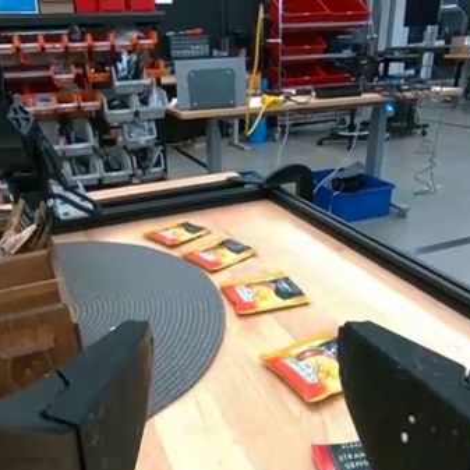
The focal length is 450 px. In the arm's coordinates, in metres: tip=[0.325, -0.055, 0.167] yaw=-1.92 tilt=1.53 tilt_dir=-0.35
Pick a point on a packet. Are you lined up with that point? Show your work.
Packet: pixel (303, 363)
Spot straight below the gripper: below the image
Error right in the image ≈ 0.059 m
Error up in the image ≈ 0.203 m
Image right, in the arm's axes = (cos(yaw), sin(yaw)) = (cos(-1.92), sin(-1.92)) = (-0.342, -0.940)
Image up, in the arm's axes = (-sin(yaw), cos(yaw)) = (0.940, -0.342)
Move = error right · image right + error up · image up = 0.059 · (-0.342, -0.940) + 0.203 · (0.940, -0.342) = (0.171, -0.125) m
Target = tip + move = (0.325, -0.055) + (0.171, -0.125) = (0.496, -0.180) m
Length of the move = √(0.171² + (-0.125)²) = 0.212 m
Lined up (within 0.02 m)? 0.212 ≥ 0.02, so no
